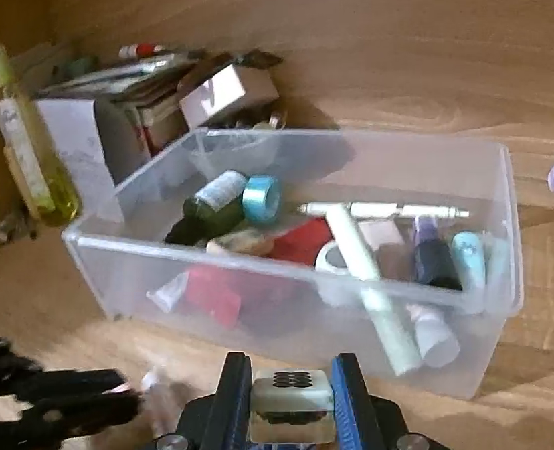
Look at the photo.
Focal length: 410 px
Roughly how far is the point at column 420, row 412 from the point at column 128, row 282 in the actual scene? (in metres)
About 0.186m apart.
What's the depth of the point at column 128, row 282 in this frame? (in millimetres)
245mm, roughly.
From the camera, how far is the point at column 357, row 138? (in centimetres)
That's 29.7cm.
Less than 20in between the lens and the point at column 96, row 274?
yes
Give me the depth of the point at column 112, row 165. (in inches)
Maybe 14.7in.
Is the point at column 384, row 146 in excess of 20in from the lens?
no
